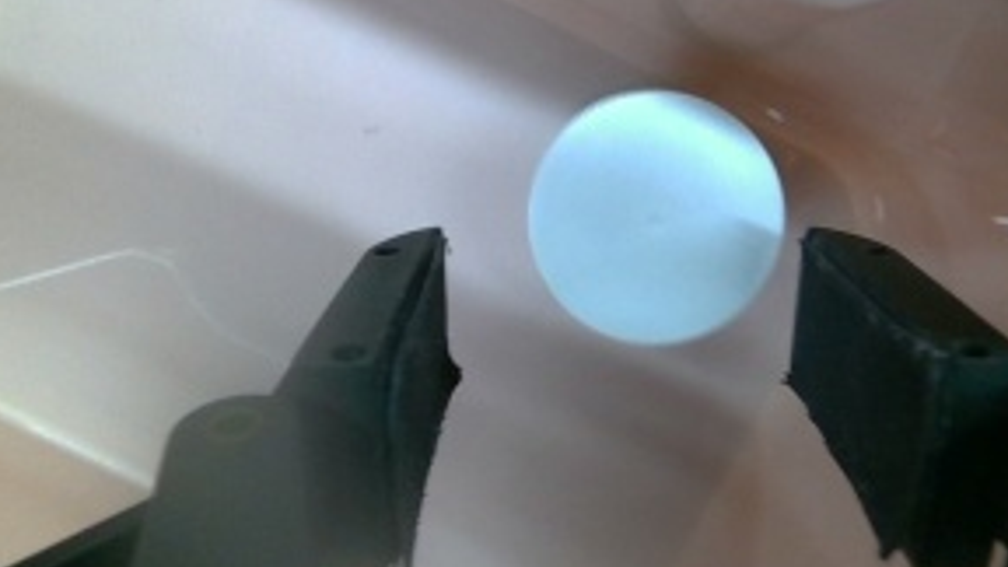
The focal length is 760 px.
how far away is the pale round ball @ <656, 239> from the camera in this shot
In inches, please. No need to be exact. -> approx. 5 in
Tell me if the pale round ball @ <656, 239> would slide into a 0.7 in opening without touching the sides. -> no
